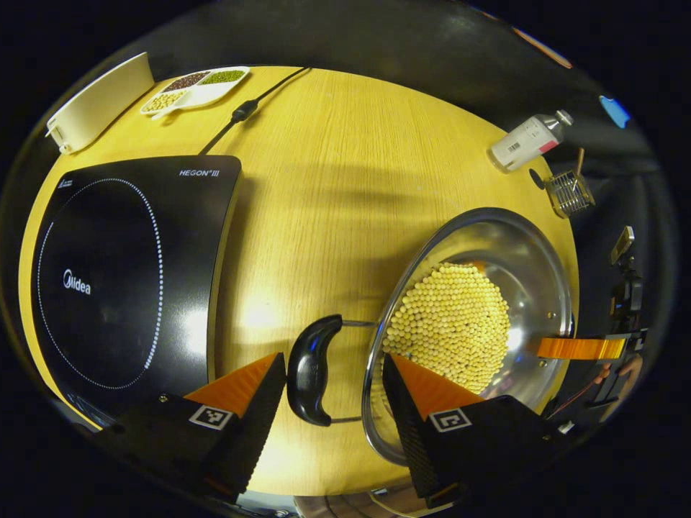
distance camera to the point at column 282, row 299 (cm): 17.6
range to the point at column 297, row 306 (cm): 17.7
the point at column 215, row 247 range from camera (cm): 12.7
